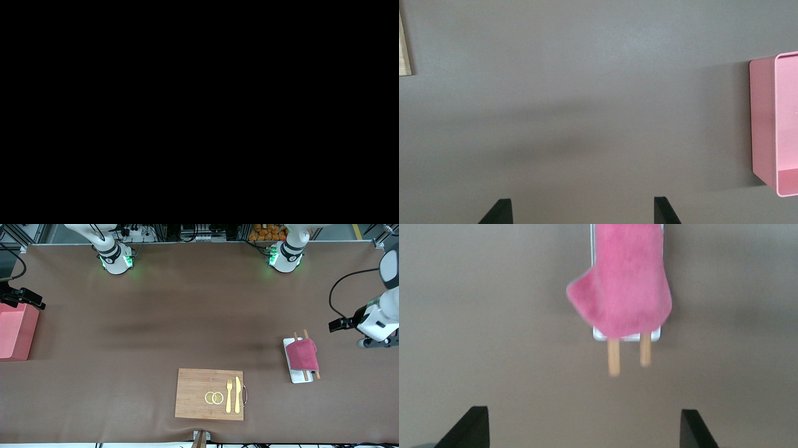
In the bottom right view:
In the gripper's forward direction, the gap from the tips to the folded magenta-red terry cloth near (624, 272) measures 218 mm.
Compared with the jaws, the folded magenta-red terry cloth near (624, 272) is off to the right.
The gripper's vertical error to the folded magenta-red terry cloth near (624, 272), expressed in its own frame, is 81 mm up.
